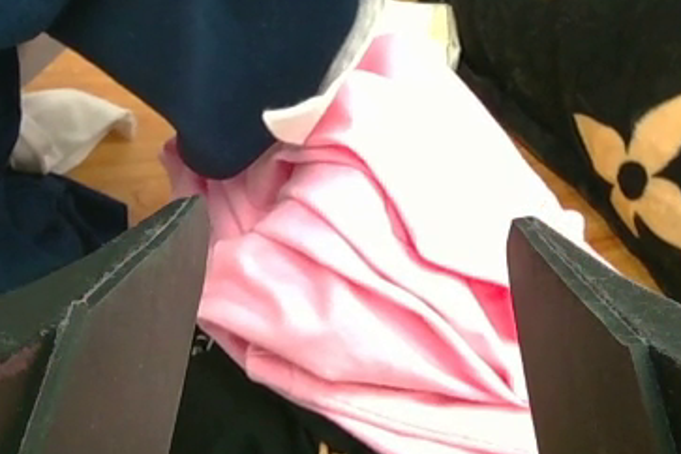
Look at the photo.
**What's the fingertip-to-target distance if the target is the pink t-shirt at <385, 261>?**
12 centimeters

